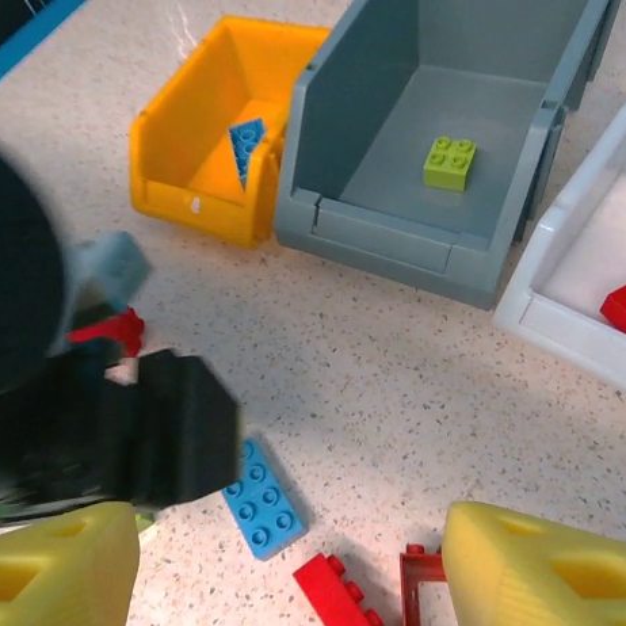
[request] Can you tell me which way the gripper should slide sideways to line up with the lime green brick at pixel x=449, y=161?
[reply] right
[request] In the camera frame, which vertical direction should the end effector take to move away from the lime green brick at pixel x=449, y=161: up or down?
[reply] down
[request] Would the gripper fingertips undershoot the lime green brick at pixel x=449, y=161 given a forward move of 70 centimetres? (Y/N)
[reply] N
